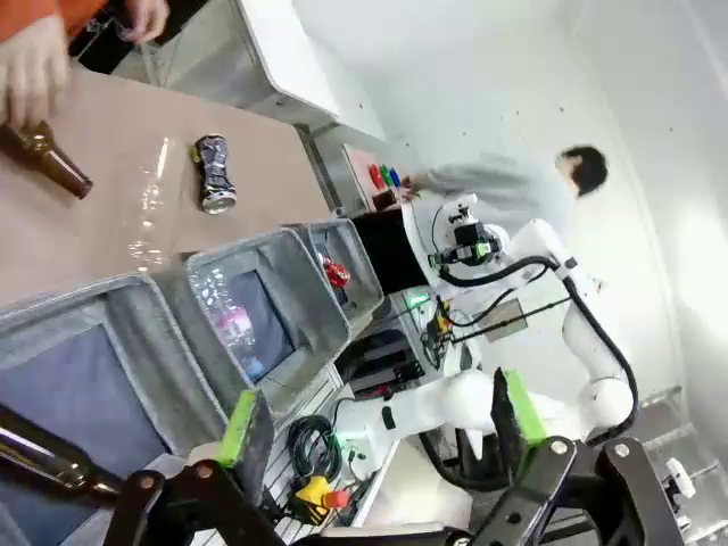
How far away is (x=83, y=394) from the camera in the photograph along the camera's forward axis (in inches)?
13.21

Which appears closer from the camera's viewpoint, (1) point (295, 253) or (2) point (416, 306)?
(1) point (295, 253)

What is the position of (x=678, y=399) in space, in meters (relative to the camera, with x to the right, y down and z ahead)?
(2.988, 1.148, 2.991)

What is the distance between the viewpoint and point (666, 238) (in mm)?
2603

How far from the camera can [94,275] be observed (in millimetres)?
402

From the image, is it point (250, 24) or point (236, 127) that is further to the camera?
point (250, 24)

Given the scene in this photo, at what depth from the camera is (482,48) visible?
9.687 ft

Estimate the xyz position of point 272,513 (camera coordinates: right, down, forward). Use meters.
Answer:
(-0.172, 0.441, 0.676)

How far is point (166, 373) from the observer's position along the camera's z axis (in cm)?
40.7

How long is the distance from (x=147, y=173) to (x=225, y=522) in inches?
22.74

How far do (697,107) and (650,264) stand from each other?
5.596ft

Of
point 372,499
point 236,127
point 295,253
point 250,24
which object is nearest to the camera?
point 295,253

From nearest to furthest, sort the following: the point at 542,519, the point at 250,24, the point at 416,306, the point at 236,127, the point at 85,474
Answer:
the point at 542,519 → the point at 85,474 → the point at 236,127 → the point at 250,24 → the point at 416,306

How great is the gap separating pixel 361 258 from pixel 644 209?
298.6cm

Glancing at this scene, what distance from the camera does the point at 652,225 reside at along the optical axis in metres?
2.785

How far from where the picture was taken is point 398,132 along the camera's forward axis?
3.378 meters

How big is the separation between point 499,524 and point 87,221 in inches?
19.97

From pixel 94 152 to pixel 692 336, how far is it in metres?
3.685

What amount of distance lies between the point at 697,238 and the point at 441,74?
235.3cm

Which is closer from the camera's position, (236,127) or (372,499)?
(236,127)

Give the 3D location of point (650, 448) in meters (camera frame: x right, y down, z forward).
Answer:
(2.483, 1.474, 2.756)

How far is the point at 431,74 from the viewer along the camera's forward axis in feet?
10.280

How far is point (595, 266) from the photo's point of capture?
10.225ft
